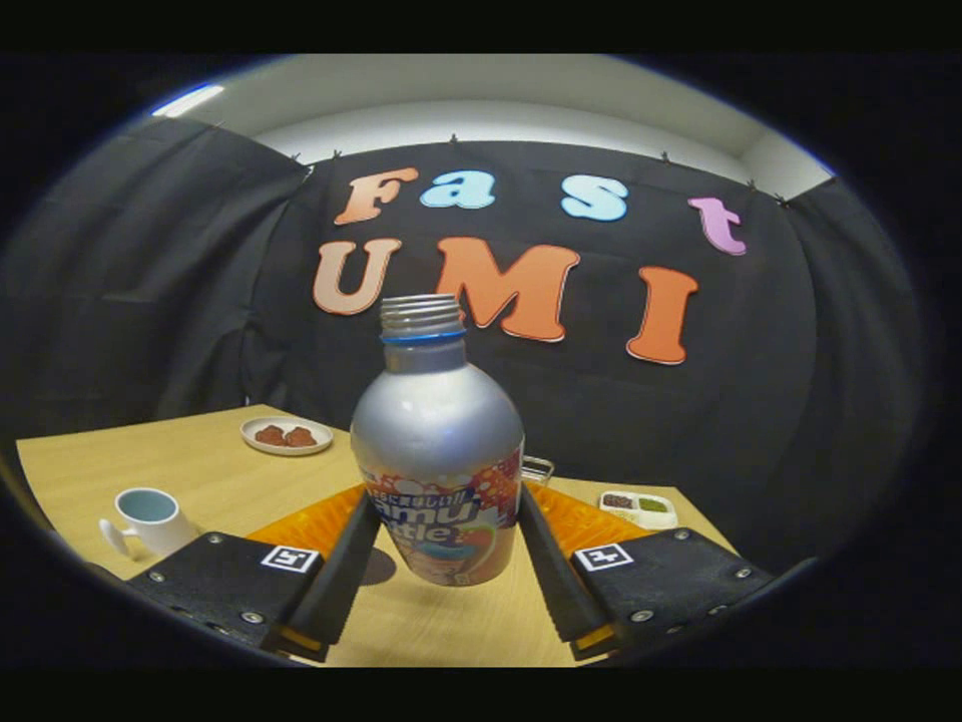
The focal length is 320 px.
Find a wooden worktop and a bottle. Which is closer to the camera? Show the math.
Wooden worktop: pixel (210, 471), depth ≈ 44.6 cm
Bottle: pixel (438, 451), depth ≈ 10.1 cm
Comparison: 10.1 < 44.6
Answer: bottle
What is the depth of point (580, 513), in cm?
10.8
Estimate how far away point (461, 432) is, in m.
0.10
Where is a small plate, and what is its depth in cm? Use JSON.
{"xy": [287, 435], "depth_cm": 69.4}
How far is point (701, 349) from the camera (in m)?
0.62
